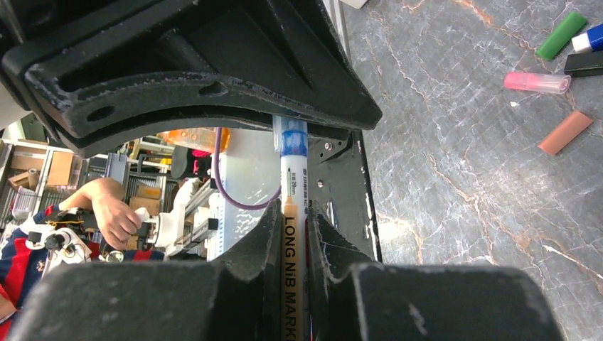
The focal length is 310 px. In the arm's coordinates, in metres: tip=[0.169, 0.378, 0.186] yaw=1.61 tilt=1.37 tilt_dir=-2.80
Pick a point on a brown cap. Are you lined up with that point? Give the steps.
Brown cap: pixel (577, 122)
Going straight down, the gripper lands at: (479, 232)
Error right in the picture ≈ 0.078 m
Error up in the picture ≈ 0.062 m
Picture right, in the arm's axes = (cos(yaw), sin(yaw)) = (cos(1.61), sin(1.61)) = (-0.039, 0.999)
Picture up, in the arm's axes = (-sin(yaw), cos(yaw)) = (-0.999, -0.039)
Move = error right × picture right + error up × picture up = 0.078 × (-0.039, 0.999) + 0.062 × (-0.999, -0.039) = (-0.065, 0.076) m
Target = tip + move = (0.169, 0.378) + (-0.065, 0.076) = (0.104, 0.454) m
Distance to move = √((-0.065)² + 0.076²) = 0.100 m
Lined up (within 0.02 m)? 0.100 ≥ 0.02, so no
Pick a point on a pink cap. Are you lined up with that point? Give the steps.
Pink cap: pixel (520, 81)
Going straight down, the gripper lands at: (479, 232)
Error right in the picture ≈ 0.055 m
Error up in the picture ≈ 0.106 m
Picture right, in the arm's axes = (cos(yaw), sin(yaw)) = (cos(1.61), sin(1.61)) = (-0.039, 0.999)
Picture up, in the arm's axes = (-sin(yaw), cos(yaw)) = (-0.999, -0.039)
Move = error right × picture right + error up × picture up = 0.055 × (-0.039, 0.999) + 0.106 × (-0.999, -0.039) = (-0.108, 0.051) m
Target = tip + move = (0.169, 0.378) + (-0.108, 0.051) = (0.061, 0.429) m
Distance to move = √((-0.108)² + 0.051²) = 0.119 m
Lined up (within 0.02 m)? 0.119 ≥ 0.02, so no
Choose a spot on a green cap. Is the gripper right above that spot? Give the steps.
Green cap: pixel (574, 21)
Going straight down, the gripper lands at: (479, 232)
Error right in the picture ≈ 0.093 m
Error up in the picture ≈ 0.132 m
Picture right, in the arm's axes = (cos(yaw), sin(yaw)) = (cos(1.61), sin(1.61)) = (-0.039, 0.999)
Picture up, in the arm's axes = (-sin(yaw), cos(yaw)) = (-0.999, -0.039)
Move = error right × picture right + error up × picture up = 0.093 × (-0.039, 0.999) + 0.132 × (-0.999, -0.039) = (-0.135, 0.088) m
Target = tip + move = (0.169, 0.378) + (-0.135, 0.088) = (0.034, 0.466) m
Distance to move = √((-0.135)² + 0.088²) = 0.161 m
Lined up (within 0.02 m)? 0.161 ≥ 0.02, so no
